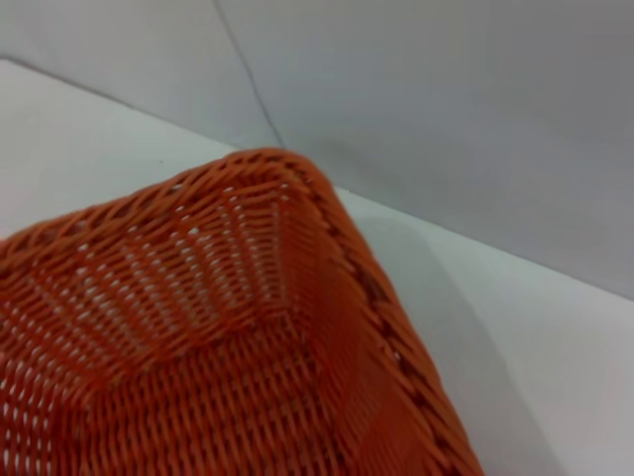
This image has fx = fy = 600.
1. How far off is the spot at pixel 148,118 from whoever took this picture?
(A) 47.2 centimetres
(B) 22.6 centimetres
A
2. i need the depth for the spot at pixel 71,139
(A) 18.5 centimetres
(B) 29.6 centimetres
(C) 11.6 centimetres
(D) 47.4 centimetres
D
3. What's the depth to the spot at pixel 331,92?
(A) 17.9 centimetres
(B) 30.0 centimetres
B
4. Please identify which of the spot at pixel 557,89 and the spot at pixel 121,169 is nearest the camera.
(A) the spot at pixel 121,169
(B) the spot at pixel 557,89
B
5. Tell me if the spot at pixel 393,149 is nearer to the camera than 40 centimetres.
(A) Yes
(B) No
A
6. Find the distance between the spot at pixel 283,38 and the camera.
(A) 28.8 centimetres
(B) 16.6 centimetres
A
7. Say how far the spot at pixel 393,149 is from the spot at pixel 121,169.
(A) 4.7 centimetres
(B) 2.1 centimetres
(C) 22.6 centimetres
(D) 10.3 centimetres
C
